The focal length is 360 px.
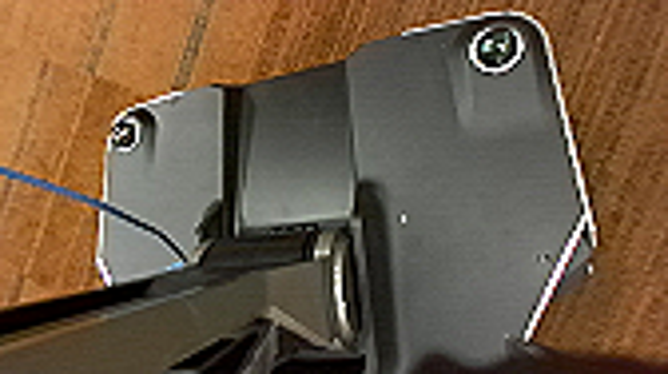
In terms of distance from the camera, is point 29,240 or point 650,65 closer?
point 650,65

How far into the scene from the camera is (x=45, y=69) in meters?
1.01

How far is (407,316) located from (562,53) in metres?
0.52

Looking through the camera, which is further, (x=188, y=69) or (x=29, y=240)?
(x=29, y=240)

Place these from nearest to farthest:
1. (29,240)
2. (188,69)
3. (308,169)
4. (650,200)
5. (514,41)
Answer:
1. (514,41)
2. (308,169)
3. (650,200)
4. (188,69)
5. (29,240)

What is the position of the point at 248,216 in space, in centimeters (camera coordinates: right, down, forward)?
(-12.1, 4.3, 51.2)

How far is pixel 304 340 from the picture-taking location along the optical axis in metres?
0.30

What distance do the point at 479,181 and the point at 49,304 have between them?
37.7 cm

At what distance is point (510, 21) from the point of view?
0.41m

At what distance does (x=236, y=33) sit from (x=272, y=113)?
0.41 meters

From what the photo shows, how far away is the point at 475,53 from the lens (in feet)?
1.35

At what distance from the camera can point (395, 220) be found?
1.348ft

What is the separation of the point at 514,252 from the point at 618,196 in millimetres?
332

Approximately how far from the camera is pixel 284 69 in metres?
0.79

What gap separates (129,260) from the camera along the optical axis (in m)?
0.53

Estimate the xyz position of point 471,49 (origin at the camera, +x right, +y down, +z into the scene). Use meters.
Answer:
(0.159, -0.159, 0.414)

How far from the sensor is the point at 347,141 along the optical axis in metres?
0.49

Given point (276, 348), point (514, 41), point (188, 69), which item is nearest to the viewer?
point (276, 348)

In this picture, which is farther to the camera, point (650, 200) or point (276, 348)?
point (650, 200)

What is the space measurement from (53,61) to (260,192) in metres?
0.91

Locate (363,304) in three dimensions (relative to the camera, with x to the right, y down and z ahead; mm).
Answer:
(32, 124, 380)

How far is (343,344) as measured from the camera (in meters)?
0.35

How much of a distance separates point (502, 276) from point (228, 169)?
1.230ft
